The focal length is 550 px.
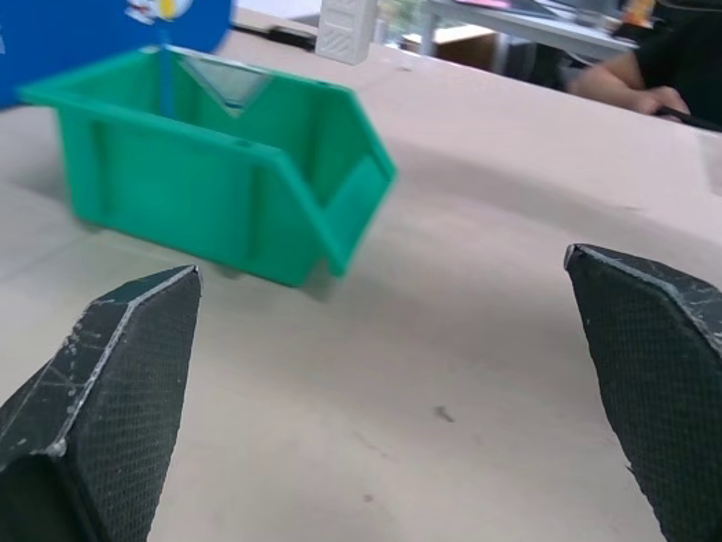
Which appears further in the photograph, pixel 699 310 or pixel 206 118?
pixel 206 118

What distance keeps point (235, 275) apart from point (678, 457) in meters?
0.23

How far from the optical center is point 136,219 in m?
0.28

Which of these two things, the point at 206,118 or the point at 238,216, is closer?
the point at 238,216

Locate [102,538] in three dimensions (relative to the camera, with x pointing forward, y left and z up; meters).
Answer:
(0.062, 0.030, -0.031)

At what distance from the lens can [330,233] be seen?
0.26 metres

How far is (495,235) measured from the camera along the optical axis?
13.69 inches

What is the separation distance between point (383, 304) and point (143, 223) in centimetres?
13.4

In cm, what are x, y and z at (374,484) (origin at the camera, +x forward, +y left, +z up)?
(18.9, -0.5, -7.3)

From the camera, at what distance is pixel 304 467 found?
191 millimetres

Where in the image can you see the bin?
(212, 180)

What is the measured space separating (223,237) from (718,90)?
2.976ft

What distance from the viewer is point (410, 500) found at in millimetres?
186

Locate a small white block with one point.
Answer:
(349,15)

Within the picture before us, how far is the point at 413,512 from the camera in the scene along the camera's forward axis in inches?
7.18

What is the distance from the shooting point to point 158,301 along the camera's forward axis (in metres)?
0.08

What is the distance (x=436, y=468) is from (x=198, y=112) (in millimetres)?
258

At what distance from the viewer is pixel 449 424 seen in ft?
0.71

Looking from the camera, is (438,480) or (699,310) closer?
(699,310)
